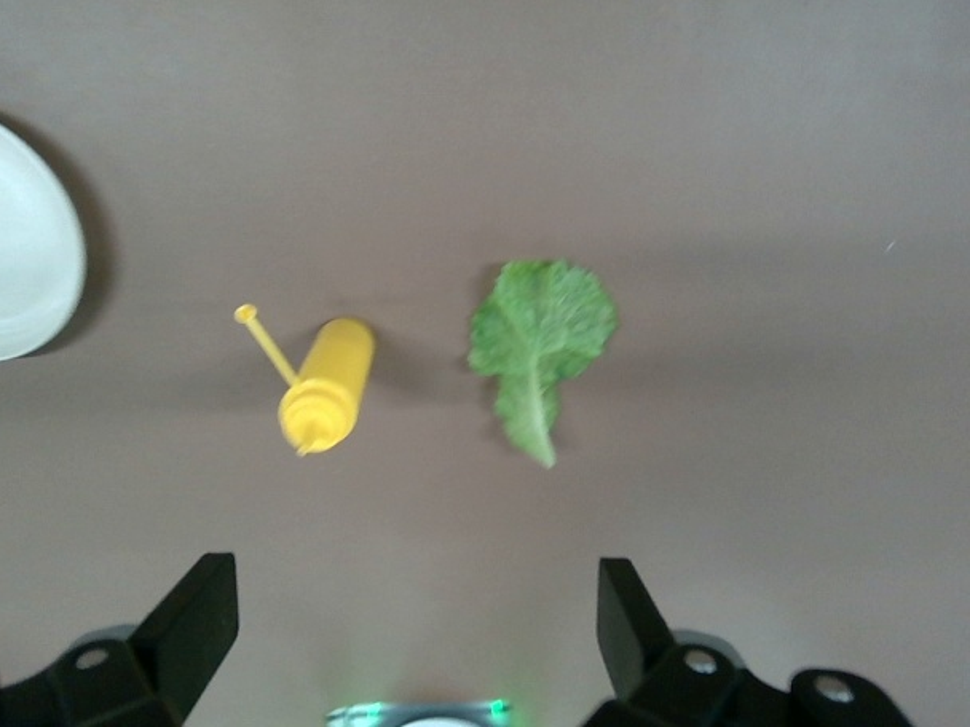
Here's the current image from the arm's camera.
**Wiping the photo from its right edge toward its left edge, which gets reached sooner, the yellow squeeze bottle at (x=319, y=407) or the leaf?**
the leaf

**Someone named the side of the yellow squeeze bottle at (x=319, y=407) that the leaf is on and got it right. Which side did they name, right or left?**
right

